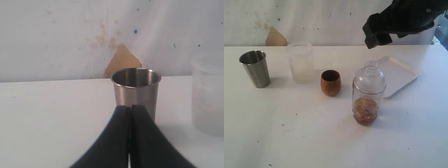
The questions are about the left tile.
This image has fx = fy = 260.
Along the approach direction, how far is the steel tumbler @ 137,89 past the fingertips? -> Roughly 25.4 cm
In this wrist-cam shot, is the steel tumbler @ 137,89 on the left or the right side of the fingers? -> Right
